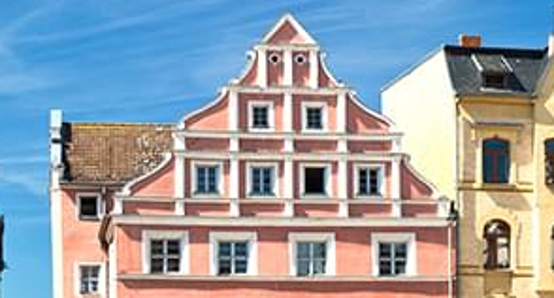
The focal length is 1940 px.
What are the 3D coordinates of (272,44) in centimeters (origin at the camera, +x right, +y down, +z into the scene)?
(-15, -342, 6364)

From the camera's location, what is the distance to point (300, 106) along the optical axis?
2502 inches

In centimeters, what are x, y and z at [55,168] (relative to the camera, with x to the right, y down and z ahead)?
(-823, 74, 7228)

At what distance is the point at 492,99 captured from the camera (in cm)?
6408

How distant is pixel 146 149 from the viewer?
7348cm

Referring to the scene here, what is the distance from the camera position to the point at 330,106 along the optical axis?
63.7m

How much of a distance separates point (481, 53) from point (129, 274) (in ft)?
46.8

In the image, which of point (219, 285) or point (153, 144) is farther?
point (153, 144)

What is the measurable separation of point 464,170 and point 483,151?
3.02 ft

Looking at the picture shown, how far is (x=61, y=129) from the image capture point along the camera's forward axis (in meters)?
72.9

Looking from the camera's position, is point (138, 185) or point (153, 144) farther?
point (153, 144)

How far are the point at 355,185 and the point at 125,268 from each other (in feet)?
26.4

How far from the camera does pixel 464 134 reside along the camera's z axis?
64.3 metres

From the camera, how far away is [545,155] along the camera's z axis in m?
64.5

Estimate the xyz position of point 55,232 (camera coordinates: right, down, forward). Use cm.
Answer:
(-818, 310, 7176)

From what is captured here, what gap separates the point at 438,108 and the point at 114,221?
472 inches

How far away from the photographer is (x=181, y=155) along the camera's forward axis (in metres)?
62.8

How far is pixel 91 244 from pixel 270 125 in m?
10.8

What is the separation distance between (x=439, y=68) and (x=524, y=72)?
2.89 m

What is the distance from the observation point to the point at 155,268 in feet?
205
